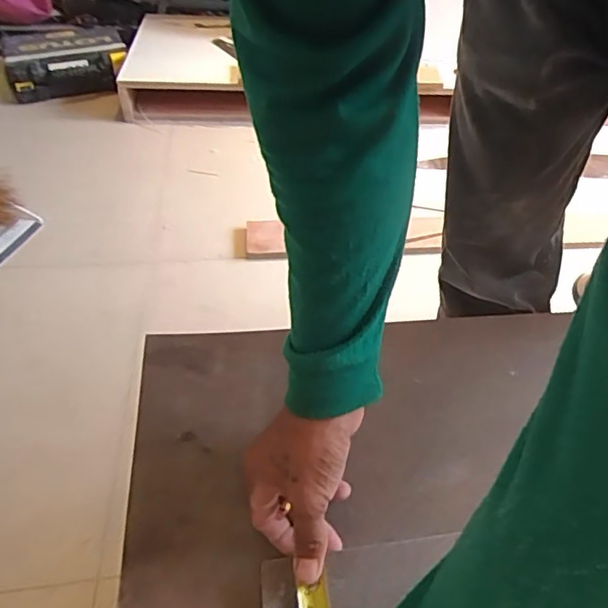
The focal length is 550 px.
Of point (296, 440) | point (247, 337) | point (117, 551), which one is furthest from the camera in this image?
point (117, 551)

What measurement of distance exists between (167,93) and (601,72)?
1.312 m

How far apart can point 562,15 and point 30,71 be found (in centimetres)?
148.4

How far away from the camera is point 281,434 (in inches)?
16.80

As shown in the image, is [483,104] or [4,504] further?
[4,504]

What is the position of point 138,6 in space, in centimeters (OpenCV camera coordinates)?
(-54.1, -99.0, 180.7)

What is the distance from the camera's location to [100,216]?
4.153ft

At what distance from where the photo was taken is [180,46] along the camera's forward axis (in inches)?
60.86

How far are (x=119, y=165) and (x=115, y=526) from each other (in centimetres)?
85.0

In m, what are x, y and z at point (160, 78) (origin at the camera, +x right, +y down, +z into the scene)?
(-0.386, -0.625, 1.510)

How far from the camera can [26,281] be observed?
1.116 metres

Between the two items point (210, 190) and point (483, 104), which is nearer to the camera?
point (483, 104)

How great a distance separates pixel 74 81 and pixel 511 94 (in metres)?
1.423

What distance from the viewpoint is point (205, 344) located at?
581 millimetres

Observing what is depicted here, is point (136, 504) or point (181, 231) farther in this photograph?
point (181, 231)

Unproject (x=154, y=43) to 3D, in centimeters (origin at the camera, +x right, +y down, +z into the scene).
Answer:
(-41.5, -73.8, 154.2)

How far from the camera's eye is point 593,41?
391 millimetres

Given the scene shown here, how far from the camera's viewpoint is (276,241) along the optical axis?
116.9 cm

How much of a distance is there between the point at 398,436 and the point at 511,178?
26.1 cm

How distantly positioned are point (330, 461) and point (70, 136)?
129.1 cm

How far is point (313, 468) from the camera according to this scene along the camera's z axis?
0.407 metres

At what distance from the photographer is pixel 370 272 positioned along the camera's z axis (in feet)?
1.243

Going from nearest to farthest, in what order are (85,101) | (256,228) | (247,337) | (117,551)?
(247,337)
(117,551)
(256,228)
(85,101)
